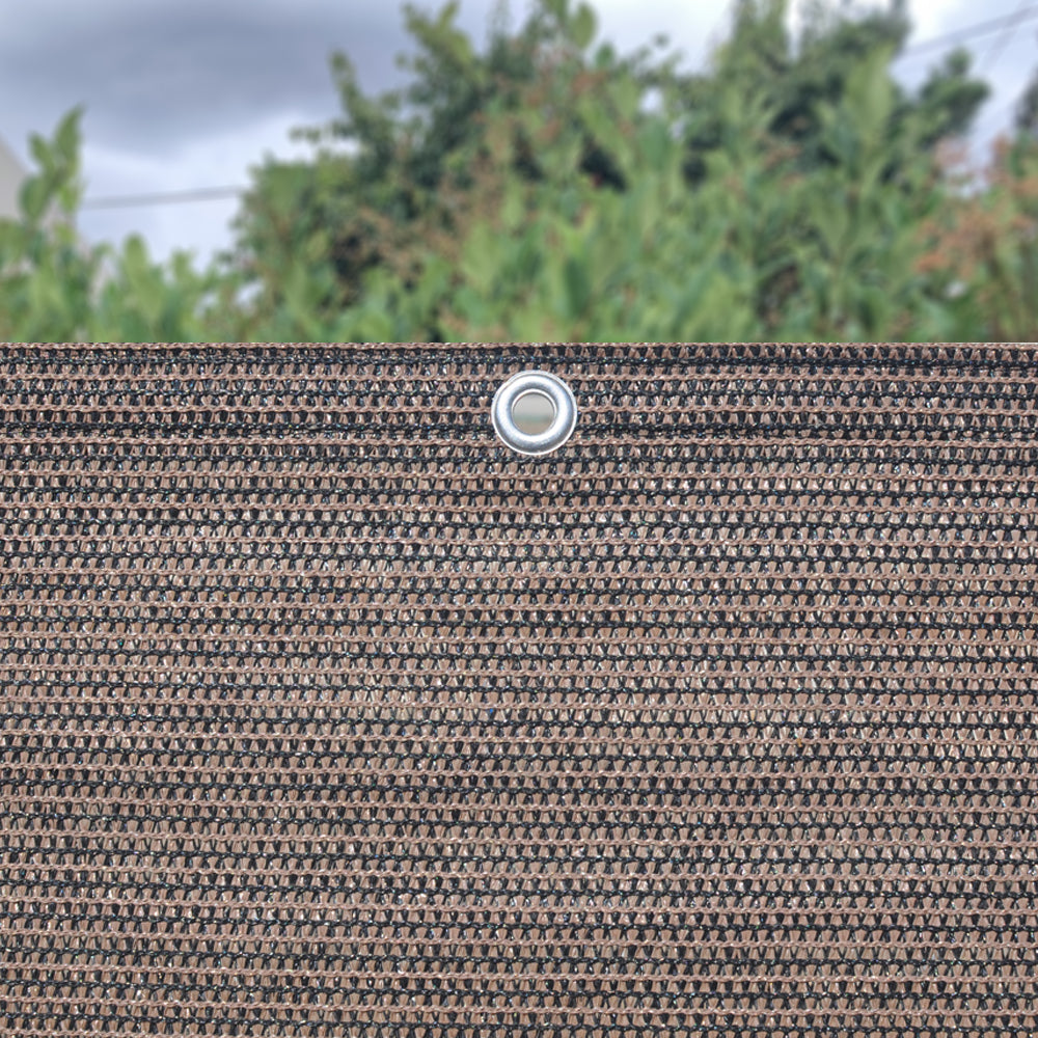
Hey, how wide's the metal grommet at (557, 421), in inches? Answer in a sentence. Answer: It's about 0.9 in across.
Say the depth of the metal grommet at (557, 421). (in inches) Tell me briefly. Answer: 15.1 in from the camera.
